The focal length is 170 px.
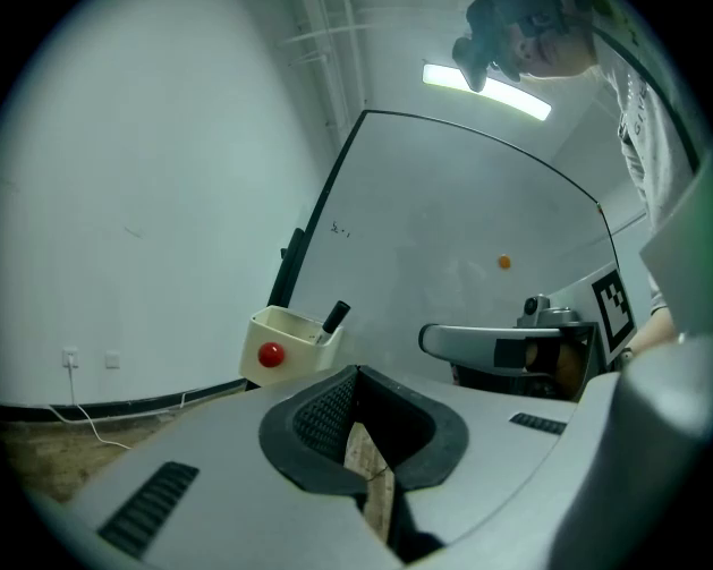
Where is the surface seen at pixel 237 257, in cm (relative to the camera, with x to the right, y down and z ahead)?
(-97.9, -22.5, 123.5)

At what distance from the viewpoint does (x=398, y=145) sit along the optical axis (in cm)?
41.0

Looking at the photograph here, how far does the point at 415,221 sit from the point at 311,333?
0.997 feet

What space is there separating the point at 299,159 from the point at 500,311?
2117mm

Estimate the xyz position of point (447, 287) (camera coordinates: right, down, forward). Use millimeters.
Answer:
(176, 4, 310)

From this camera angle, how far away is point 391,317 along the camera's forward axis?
303 millimetres

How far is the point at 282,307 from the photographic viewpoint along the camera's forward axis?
31.7 centimetres

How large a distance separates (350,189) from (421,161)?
21.9 centimetres

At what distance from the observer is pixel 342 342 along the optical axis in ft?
0.975

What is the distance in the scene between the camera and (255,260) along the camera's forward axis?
144.2 cm

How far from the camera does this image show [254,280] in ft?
4.862

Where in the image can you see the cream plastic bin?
(290, 333)

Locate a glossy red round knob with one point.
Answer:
(270, 354)

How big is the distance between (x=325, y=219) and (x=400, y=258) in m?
0.182

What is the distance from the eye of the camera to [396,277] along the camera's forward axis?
321mm

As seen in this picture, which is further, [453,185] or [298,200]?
[298,200]

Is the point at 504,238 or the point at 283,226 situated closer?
the point at 504,238

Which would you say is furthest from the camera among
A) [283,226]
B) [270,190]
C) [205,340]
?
[283,226]

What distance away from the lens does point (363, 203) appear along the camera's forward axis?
36.3cm

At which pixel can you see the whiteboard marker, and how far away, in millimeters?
(333, 317), 199 millimeters
